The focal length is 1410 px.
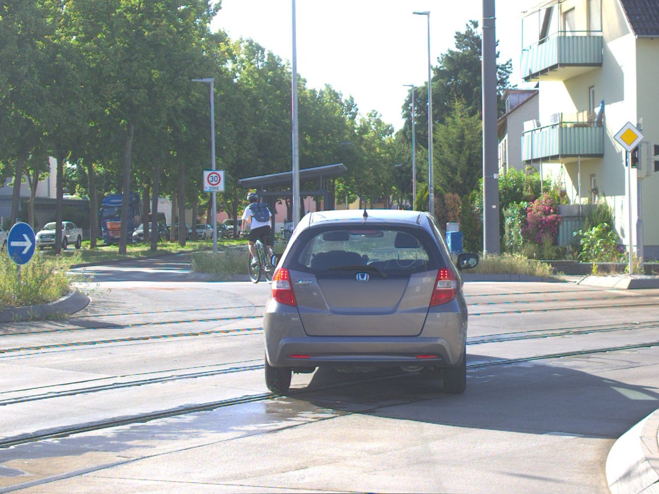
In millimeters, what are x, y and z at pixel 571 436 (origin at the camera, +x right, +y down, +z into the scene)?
(1672, 1305, 9751)

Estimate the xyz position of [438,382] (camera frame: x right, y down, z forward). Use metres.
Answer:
(0.87, 1.08, 11.33)

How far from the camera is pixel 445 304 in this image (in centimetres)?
1102

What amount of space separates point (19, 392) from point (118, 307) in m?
8.77

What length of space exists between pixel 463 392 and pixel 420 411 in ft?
1.70

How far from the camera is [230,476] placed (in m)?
8.26

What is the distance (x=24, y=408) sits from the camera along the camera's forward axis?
1104cm

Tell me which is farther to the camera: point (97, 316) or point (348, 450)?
point (97, 316)

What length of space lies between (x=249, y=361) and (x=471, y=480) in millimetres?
6379

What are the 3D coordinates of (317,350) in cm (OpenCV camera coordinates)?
(-10, 80, 1100)

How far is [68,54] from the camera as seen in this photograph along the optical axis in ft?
174

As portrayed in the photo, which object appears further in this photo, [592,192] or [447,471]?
[592,192]

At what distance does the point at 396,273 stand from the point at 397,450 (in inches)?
133

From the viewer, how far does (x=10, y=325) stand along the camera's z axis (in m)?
18.1

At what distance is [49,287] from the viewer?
1935 centimetres

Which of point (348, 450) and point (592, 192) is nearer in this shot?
point (348, 450)

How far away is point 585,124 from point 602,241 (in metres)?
6.70

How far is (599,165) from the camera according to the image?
4468 centimetres

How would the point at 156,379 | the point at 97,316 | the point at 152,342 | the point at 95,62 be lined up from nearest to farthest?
the point at 156,379
the point at 152,342
the point at 97,316
the point at 95,62

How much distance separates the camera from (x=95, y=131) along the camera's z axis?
53.2 metres

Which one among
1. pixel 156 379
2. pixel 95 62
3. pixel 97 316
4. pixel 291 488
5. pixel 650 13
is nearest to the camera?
pixel 291 488

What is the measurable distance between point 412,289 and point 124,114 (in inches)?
1822

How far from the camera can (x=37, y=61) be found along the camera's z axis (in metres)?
48.2
